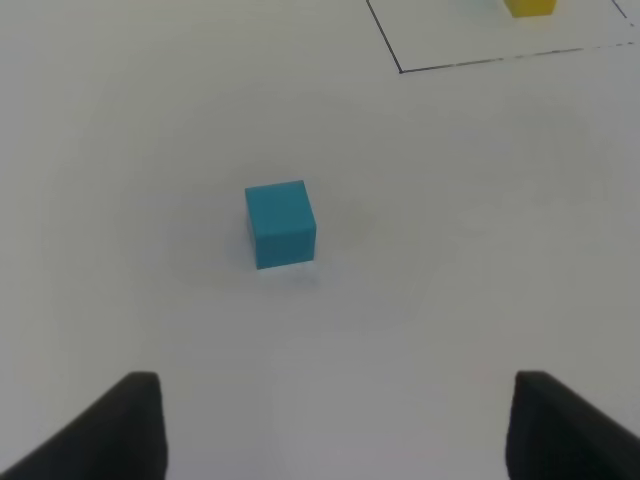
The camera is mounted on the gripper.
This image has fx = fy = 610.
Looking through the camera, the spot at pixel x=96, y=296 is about 39.8cm away.
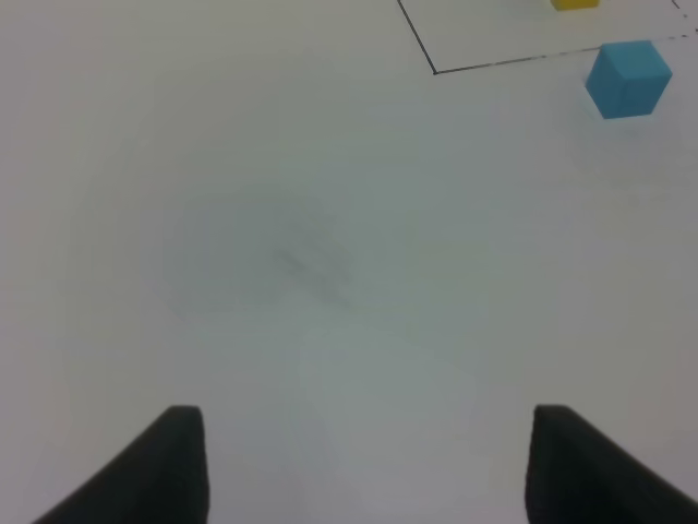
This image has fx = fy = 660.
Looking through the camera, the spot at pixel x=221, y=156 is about 47.7cm away.
